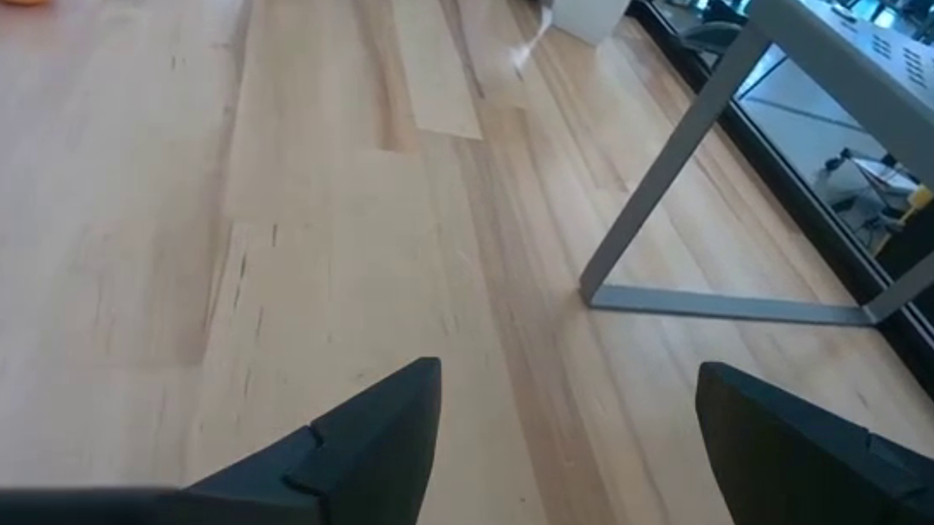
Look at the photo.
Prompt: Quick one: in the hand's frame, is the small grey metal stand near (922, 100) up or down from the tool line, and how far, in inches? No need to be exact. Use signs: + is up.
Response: 2

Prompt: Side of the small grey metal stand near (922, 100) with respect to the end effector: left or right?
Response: right

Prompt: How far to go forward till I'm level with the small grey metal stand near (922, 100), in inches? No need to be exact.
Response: 2

